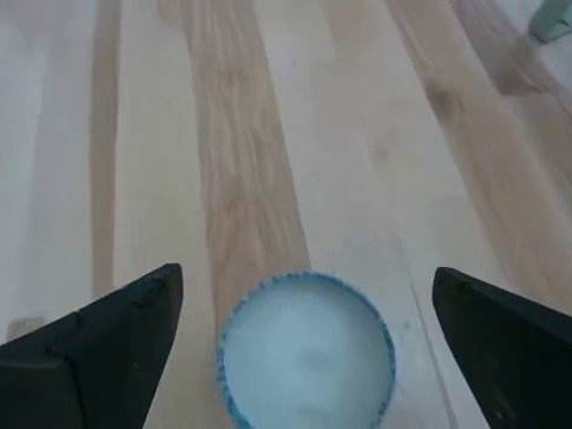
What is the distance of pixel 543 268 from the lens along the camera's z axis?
0.18 meters

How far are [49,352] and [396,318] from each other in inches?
5.69

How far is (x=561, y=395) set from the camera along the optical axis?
67mm

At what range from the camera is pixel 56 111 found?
0.22 meters

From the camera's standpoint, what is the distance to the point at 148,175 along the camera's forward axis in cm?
20.1

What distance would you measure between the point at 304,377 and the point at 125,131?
0.16 metres

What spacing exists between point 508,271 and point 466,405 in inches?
2.57

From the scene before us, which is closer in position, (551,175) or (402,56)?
(551,175)

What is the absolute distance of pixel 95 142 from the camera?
0.690 feet

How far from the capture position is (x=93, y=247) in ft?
0.60

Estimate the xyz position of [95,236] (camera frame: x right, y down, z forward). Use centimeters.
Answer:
(-9.3, 1.1, 18.5)

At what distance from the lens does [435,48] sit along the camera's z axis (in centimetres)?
24.9

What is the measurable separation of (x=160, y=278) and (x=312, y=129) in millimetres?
147

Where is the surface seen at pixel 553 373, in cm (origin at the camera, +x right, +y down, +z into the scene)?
(4.7, 2.8, 6.8)

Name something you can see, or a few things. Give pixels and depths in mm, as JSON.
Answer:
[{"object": "blue-patterned candle", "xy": [306, 346], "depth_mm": 136}]

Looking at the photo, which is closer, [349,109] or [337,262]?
[337,262]

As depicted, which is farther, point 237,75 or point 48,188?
point 237,75

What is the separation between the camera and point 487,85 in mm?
236
